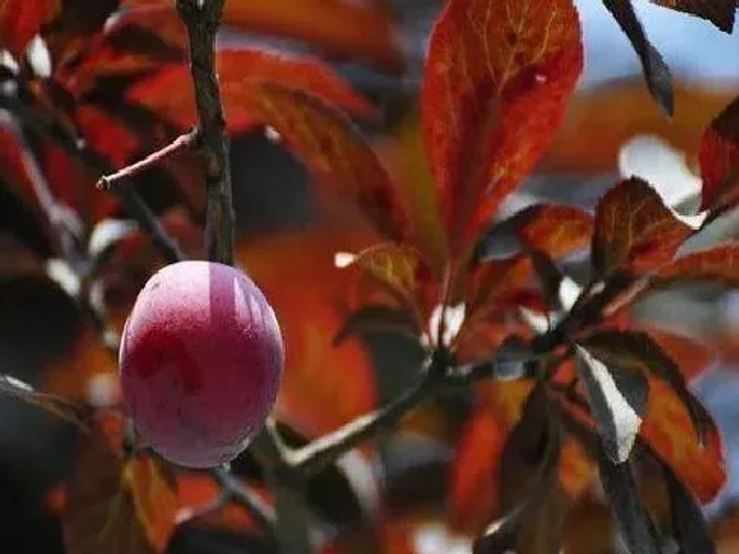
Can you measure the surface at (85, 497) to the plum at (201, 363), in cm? About 11.2 cm.
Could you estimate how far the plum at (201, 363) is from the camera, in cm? About 43.1 cm.
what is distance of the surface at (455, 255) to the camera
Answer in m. About 0.516 m.
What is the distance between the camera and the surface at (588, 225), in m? About 0.504 m.
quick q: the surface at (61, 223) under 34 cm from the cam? No.
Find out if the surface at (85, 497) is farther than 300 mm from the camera Yes.
